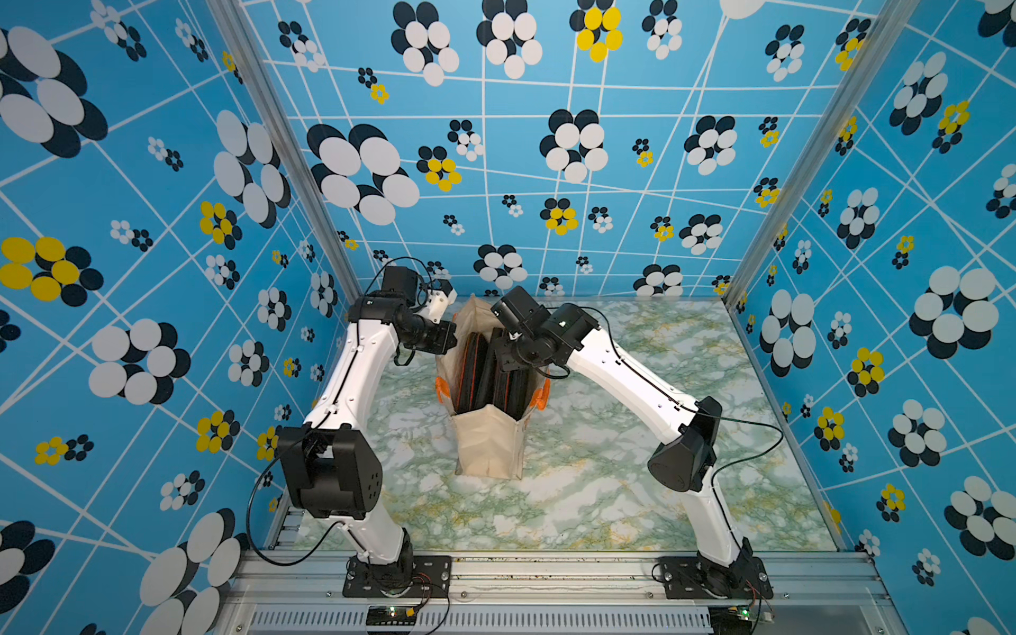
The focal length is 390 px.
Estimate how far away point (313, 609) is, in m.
0.727
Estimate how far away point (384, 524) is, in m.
0.604
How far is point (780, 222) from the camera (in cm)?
101.0
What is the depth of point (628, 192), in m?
0.989
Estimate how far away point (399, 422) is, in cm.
97.0
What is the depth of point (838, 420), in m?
0.850
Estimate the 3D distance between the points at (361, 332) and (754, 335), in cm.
109.1
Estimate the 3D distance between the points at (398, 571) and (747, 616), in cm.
63.0
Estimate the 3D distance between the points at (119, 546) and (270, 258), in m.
0.559
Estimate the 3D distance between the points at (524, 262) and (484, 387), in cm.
48.0
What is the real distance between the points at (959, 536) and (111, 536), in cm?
125.3
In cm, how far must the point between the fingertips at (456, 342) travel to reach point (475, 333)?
9.0
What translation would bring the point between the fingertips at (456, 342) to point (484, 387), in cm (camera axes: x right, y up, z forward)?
6.2, -9.6, -1.4
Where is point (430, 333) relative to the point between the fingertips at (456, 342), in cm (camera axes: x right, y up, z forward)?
-3.0, 1.9, -11.7
